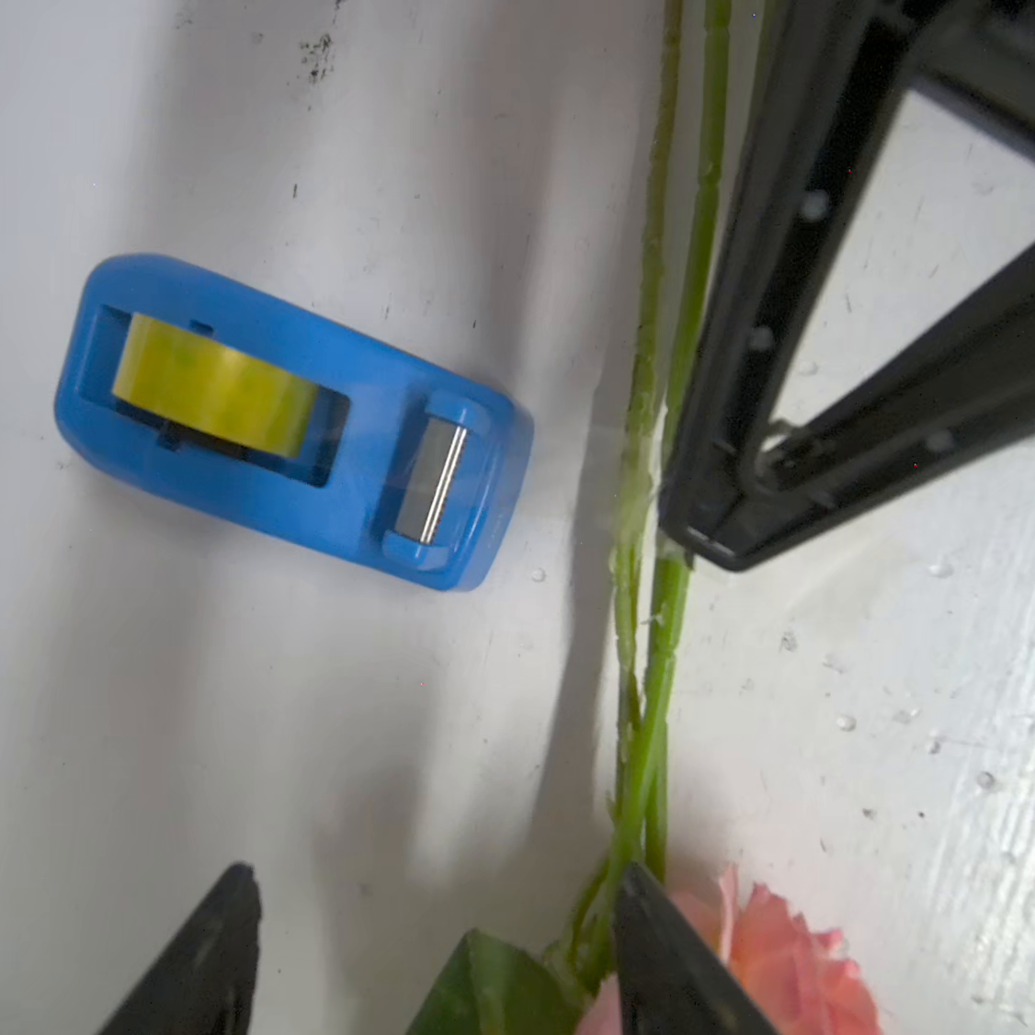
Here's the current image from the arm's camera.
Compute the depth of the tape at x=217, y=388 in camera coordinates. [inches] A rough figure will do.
5
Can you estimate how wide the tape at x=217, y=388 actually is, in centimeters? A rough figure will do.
2
